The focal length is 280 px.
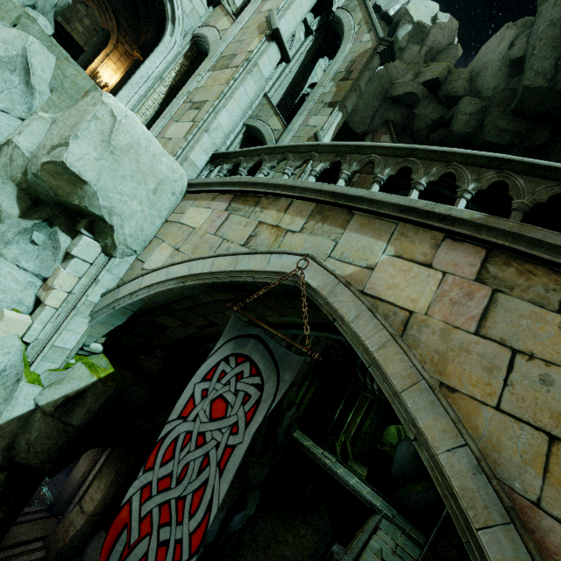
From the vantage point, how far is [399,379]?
3225 millimetres

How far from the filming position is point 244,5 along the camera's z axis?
13016 mm

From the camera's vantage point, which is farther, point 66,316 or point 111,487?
point 111,487

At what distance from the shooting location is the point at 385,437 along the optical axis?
126ft

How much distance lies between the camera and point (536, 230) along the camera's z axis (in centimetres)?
320

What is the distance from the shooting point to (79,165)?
206 inches

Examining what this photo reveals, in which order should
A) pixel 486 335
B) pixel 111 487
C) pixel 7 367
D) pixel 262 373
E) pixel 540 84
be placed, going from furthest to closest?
1. pixel 540 84
2. pixel 111 487
3. pixel 7 367
4. pixel 262 373
5. pixel 486 335

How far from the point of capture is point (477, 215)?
356 cm

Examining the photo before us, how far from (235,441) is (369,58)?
15.5 metres

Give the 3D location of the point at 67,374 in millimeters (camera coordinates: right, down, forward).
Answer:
(-4713, 2089, 6219)

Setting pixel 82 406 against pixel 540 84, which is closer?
pixel 82 406

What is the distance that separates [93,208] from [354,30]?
51.4 ft

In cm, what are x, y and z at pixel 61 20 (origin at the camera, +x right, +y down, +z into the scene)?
(-1479, -1758, 1897)

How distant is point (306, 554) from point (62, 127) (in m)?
21.6

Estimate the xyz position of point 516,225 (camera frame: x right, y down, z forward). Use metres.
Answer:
(2.79, -0.65, 3.31)

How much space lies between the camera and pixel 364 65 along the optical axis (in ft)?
40.6

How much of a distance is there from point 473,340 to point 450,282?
2.47ft

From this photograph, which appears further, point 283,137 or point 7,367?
point 283,137

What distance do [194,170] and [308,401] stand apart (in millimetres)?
17899

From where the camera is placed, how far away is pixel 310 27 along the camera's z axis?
1584cm

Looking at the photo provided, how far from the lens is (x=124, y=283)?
648 cm

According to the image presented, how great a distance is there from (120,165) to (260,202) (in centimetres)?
288

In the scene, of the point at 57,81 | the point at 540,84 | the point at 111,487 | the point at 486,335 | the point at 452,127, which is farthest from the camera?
the point at 452,127
